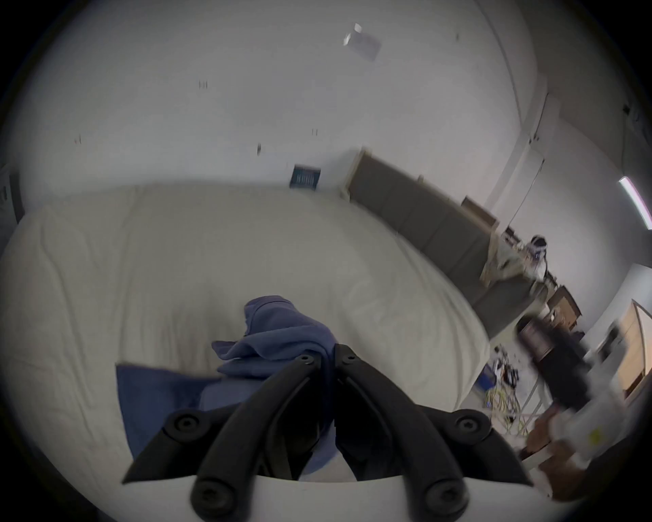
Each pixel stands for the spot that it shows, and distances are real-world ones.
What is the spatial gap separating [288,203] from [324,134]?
19.68 inches

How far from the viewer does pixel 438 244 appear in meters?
0.729

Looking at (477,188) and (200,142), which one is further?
(477,188)

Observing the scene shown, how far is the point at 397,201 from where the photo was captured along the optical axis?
0.883 metres

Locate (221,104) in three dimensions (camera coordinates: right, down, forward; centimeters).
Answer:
(-45.5, -68.5, 57.6)

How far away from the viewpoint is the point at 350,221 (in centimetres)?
84.9

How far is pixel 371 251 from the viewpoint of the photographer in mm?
702

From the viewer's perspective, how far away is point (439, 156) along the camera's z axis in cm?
146.6

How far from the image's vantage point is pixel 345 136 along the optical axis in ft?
3.236

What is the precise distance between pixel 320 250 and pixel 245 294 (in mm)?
286

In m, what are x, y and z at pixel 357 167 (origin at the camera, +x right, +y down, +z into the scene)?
(0.191, -0.591, 1.107)

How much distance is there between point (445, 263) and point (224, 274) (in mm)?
790

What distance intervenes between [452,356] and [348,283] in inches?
15.04

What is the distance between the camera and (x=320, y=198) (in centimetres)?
96.1

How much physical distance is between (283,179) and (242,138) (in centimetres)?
32.7

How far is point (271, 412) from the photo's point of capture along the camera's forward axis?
5.2 cm

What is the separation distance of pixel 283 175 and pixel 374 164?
1.689 feet

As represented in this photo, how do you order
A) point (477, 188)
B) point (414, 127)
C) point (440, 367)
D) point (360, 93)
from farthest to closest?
point (477, 188) > point (414, 127) > point (360, 93) > point (440, 367)

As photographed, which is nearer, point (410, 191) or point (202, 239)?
point (202, 239)

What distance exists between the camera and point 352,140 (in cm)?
102.6

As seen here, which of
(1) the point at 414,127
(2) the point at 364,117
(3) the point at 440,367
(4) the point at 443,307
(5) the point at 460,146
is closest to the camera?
(3) the point at 440,367

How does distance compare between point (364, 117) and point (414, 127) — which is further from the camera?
point (414, 127)

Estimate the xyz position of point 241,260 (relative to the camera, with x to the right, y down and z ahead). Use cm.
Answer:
(-21.3, -0.4, 46.0)
